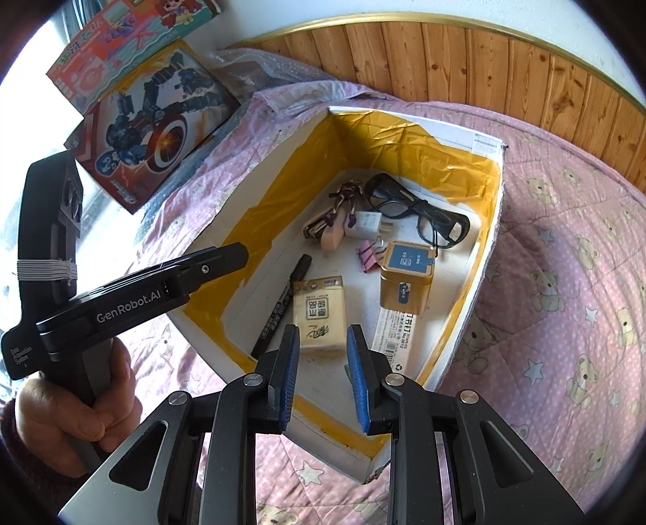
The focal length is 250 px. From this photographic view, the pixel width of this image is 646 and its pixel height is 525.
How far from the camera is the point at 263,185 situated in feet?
0.854

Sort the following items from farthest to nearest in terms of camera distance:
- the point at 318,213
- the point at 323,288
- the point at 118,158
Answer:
the point at 118,158
the point at 318,213
the point at 323,288

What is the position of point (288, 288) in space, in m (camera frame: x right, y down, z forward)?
(-0.036, 0.024, 0.285)

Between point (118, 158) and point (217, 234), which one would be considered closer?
point (217, 234)

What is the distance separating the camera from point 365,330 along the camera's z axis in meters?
0.249

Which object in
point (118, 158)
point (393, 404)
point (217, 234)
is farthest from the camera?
point (118, 158)

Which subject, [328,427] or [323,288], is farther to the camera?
[323,288]

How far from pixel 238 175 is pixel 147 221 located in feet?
0.774

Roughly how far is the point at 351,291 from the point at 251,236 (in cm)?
12.9

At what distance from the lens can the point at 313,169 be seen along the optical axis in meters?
0.314

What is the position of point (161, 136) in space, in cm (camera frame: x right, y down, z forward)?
(-41.9, -34.6, 49.4)

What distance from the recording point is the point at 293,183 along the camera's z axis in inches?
11.72

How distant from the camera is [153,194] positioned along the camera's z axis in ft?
1.751

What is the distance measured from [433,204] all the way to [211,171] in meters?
0.445

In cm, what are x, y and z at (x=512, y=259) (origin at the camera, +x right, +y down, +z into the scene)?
(23.5, -1.0, 23.7)

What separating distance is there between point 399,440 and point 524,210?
1.199 feet

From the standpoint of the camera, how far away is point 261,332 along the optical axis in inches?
10.87

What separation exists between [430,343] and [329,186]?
0.254 meters

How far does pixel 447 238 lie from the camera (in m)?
0.256

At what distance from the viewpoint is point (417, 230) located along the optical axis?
0.949 feet

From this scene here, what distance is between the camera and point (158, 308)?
9.4 cm

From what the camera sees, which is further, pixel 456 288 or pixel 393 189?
pixel 393 189

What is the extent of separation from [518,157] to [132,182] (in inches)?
34.08
